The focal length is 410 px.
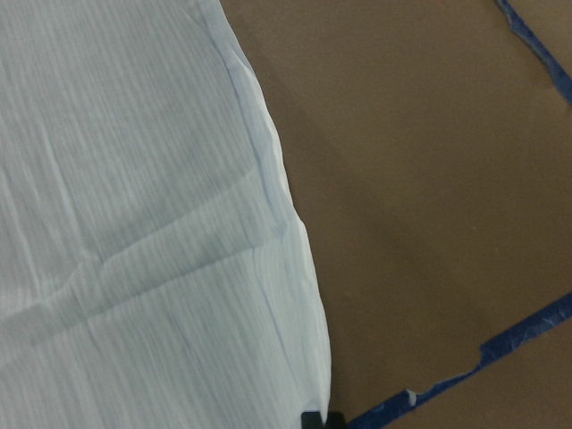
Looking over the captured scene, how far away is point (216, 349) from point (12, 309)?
0.123m

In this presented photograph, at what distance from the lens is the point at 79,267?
0.785ft

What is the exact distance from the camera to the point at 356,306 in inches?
8.63

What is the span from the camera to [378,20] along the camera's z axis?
25.0cm

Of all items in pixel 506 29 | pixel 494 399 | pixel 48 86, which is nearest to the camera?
pixel 494 399

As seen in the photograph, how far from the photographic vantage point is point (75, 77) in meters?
0.265

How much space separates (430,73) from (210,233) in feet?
0.515

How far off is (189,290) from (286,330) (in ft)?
0.190

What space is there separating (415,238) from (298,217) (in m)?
0.064

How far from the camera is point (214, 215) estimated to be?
236 millimetres

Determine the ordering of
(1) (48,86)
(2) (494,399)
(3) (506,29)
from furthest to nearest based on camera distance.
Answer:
(1) (48,86), (3) (506,29), (2) (494,399)

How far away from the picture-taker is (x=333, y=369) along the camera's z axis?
214 mm

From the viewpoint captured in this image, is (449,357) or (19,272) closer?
(449,357)

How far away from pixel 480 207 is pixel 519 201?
0.021 m

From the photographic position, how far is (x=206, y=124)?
0.248m

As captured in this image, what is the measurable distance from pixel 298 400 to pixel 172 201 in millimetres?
129

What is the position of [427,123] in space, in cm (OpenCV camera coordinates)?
(8.0, -5.1, 23.5)

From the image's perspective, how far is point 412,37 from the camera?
0.806ft

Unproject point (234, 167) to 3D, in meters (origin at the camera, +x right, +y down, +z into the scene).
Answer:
(-0.031, -0.027, 0.240)

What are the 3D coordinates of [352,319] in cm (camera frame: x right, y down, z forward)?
(3.5, 5.6, 21.8)

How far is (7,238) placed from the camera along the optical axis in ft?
0.816

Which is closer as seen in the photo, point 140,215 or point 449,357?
point 449,357

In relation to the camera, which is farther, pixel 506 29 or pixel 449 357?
pixel 506 29
